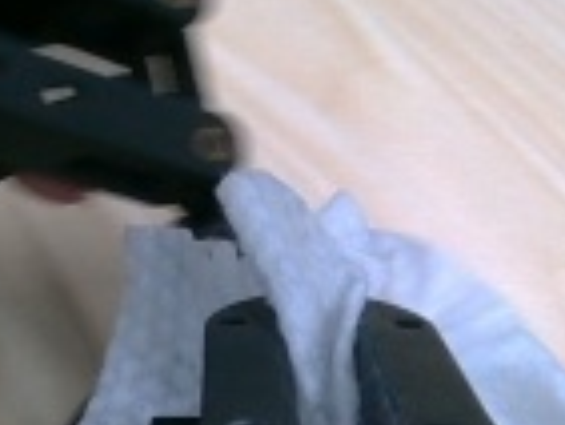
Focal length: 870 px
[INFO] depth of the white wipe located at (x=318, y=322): 118 millimetres
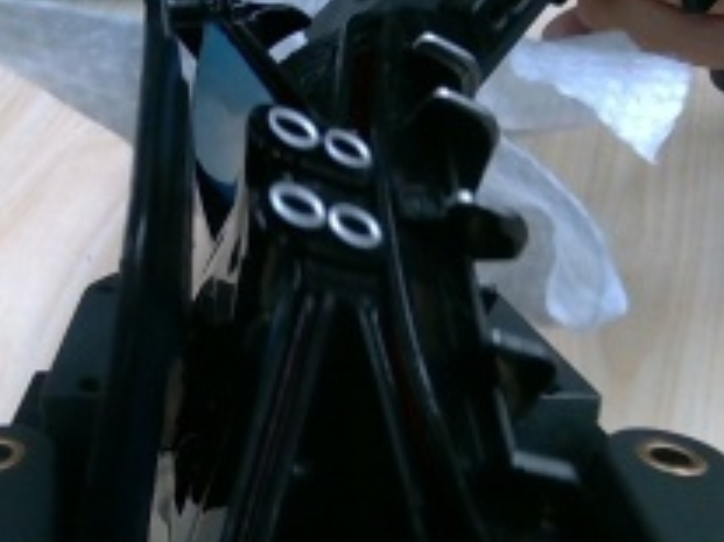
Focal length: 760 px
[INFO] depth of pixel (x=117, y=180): 244 millimetres
